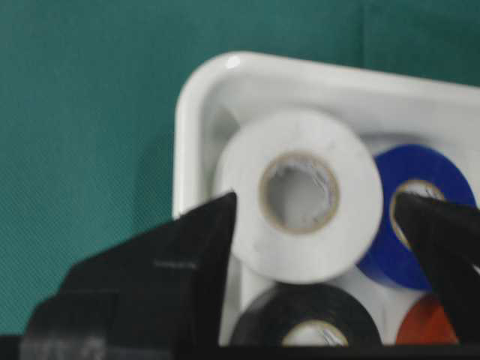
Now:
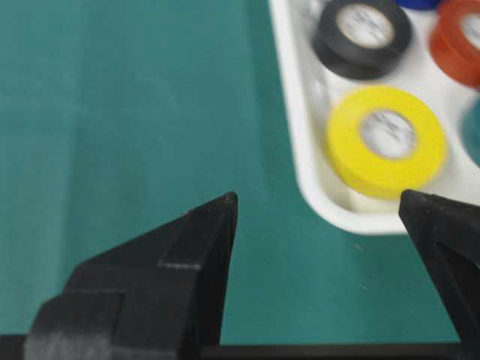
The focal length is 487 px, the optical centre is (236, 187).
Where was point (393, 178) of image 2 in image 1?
out of view
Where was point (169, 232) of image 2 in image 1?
on the gripper
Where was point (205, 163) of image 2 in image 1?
out of view
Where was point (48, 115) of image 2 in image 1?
out of view
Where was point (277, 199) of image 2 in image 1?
out of view
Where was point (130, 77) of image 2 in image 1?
out of view
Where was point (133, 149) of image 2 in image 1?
out of view
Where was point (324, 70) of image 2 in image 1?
out of view
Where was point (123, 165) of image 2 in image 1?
out of view
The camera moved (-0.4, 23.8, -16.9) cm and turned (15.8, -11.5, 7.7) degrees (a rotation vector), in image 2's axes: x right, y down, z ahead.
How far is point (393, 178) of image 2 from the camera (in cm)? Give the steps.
In image 1: out of view, so can't triangulate
Depth by eye ~ 29.6 cm
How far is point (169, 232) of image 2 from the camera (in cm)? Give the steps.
In image 1: it moves with the camera, so can't triangulate
Depth by eye ~ 10.9 cm
